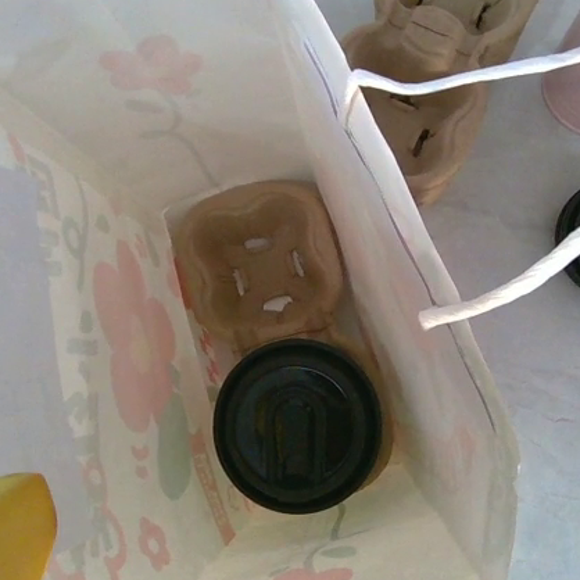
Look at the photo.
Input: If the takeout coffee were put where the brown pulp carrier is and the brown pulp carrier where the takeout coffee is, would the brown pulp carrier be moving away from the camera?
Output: no
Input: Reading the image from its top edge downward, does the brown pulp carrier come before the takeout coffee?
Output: yes
